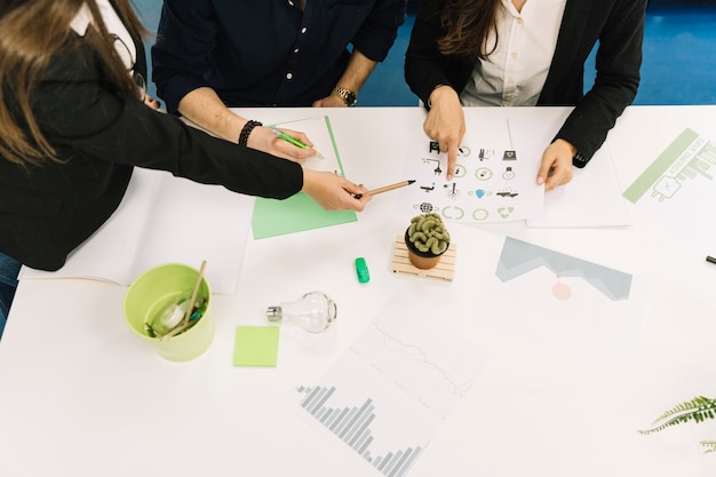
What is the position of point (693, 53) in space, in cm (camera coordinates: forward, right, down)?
(234, 153, -84)

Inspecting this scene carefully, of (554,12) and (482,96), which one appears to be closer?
(554,12)

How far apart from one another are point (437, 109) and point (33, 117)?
0.78 meters

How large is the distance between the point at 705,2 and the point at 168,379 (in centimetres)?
294

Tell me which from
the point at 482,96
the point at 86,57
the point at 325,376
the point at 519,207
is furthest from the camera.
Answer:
the point at 482,96

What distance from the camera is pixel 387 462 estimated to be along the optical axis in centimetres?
78

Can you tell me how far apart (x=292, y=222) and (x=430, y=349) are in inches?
14.4

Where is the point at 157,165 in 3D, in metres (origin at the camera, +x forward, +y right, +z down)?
(0.83, -0.32, -0.12)

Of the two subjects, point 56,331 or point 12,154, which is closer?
point 12,154

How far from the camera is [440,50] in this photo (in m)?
1.26

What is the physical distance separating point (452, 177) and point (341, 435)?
1.84ft

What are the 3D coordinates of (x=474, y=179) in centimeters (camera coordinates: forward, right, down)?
(108, 24, -12)

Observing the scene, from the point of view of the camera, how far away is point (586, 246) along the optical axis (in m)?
0.99

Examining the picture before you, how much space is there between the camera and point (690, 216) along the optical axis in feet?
3.38

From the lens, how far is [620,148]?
1139mm

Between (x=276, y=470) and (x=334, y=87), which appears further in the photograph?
(x=334, y=87)

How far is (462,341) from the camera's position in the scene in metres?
0.88

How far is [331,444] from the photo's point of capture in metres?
0.79

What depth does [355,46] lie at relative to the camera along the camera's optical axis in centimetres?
145

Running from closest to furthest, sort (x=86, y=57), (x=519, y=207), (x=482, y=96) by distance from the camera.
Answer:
(x=86, y=57), (x=519, y=207), (x=482, y=96)

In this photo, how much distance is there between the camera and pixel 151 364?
850mm

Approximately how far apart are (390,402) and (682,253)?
0.63 metres

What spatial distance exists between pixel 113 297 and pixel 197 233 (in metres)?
0.18
